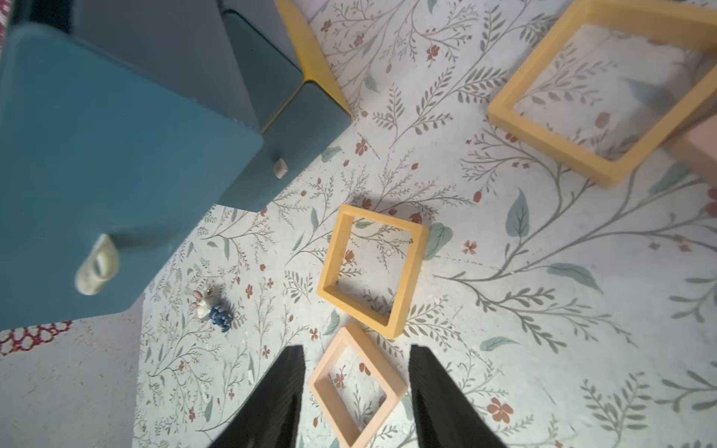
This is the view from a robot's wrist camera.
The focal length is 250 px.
Prompt: How far forward must the end effector still travel before its fingertips come level with the yellow box at column 389, row 325 (cm)? Round it.
Response: 9 centimetres

Prompt: Is my end effector aligned on the yellow box at column 389, row 325 inside 4 centimetres?
Response: No

